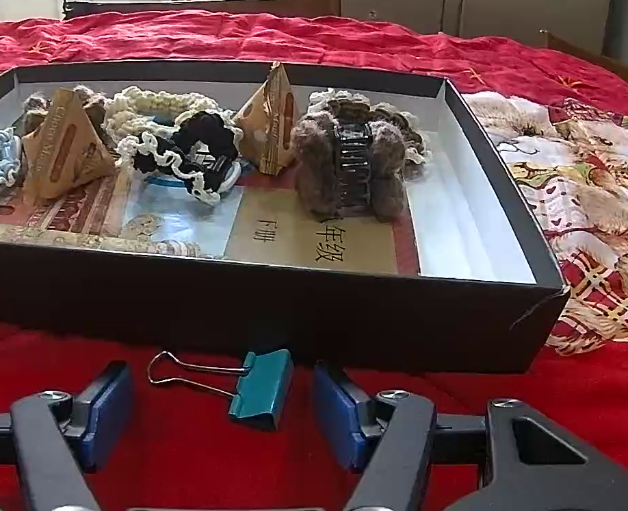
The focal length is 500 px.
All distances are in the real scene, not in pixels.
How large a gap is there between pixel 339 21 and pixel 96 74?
335mm

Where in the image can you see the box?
(159, 309)

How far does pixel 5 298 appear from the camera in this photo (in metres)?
0.16

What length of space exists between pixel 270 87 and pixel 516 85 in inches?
11.38

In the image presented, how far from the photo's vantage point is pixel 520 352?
0.548ft

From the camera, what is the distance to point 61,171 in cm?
22.4

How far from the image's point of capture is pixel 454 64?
1.497 feet

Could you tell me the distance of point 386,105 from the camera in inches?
12.05

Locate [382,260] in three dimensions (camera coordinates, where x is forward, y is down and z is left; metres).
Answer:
(0.214, 0.002, -0.029)

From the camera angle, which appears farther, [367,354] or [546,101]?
[546,101]

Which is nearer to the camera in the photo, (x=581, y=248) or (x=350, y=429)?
(x=350, y=429)

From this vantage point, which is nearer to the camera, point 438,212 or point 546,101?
point 438,212

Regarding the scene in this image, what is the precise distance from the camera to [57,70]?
1.040 feet

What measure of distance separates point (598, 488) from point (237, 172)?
21.3cm

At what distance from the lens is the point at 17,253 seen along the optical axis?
0.492 ft

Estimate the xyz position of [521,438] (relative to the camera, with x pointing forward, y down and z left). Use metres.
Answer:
(0.086, 0.034, -0.040)

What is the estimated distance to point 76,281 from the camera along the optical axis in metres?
0.16

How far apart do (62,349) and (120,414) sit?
0.234 feet
